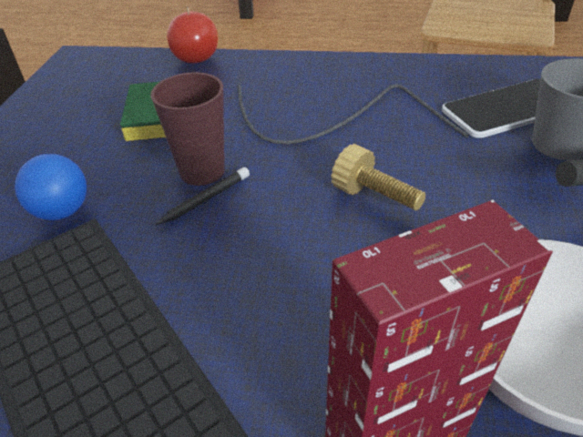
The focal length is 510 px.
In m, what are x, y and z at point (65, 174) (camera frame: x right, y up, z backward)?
(-0.219, 0.043, -0.487)

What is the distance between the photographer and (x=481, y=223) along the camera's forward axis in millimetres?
237

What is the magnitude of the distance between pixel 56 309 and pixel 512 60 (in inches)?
26.15

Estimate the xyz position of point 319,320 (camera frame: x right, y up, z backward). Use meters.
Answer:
(0.023, -0.084, -0.424)

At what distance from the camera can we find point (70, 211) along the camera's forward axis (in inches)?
19.80

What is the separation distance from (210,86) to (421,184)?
9.52 inches

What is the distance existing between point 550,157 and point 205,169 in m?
0.373

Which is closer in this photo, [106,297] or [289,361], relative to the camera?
[289,361]

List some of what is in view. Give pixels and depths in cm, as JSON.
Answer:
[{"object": "bowl", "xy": [582, 348], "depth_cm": 39.6}, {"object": "marker", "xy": [204, 196], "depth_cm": 52.8}]

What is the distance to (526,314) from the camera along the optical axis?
0.416 m

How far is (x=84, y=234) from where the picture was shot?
0.480 m

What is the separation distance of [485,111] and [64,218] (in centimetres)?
49.6

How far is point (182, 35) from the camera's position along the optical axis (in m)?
0.715

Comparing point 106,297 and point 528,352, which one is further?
point 106,297

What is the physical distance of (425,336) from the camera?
8.84 inches

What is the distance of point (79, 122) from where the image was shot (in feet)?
2.153

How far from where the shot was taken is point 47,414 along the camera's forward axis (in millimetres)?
352

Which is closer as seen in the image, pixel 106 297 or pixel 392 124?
pixel 106 297
